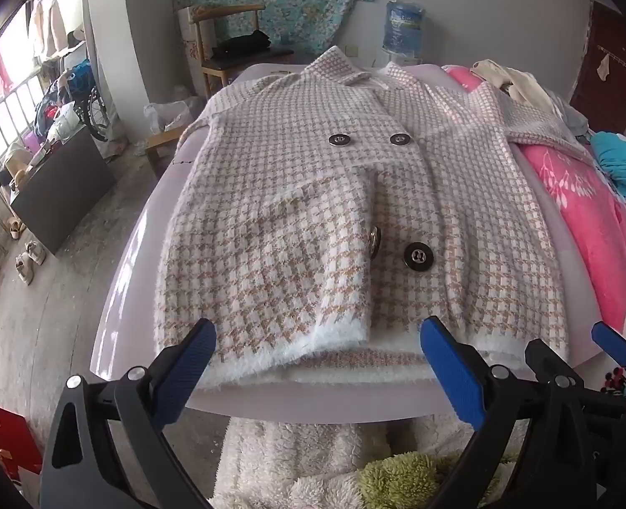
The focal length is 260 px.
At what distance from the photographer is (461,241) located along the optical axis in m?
0.211

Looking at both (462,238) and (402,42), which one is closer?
(462,238)

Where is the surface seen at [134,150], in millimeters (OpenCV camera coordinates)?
(-1127, -643, 1228)

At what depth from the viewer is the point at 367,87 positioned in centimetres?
42.2

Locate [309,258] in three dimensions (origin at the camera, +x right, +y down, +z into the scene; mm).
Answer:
(-3, 3, 204)

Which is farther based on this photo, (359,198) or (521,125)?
(521,125)

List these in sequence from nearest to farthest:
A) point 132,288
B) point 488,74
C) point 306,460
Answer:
point 306,460 < point 132,288 < point 488,74

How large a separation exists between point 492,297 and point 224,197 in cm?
27.9

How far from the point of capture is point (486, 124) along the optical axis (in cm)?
33.4

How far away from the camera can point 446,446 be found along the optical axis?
0.152m

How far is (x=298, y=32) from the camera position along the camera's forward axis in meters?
1.259

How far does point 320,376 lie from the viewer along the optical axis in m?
0.173

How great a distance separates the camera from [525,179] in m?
0.258

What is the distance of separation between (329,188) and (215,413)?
221mm

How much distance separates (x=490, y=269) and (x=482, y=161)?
7.30 inches

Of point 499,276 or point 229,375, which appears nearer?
point 229,375

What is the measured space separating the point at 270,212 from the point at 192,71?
5.753 feet

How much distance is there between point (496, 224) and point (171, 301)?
12.91 inches

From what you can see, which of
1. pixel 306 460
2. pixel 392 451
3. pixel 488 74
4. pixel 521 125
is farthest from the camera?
pixel 488 74

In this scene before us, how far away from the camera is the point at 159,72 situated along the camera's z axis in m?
1.055

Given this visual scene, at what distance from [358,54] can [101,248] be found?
1.978 m

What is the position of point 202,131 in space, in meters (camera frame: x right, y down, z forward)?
(-0.180, -0.196, 0.353)

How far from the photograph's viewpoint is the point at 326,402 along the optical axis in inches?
6.65
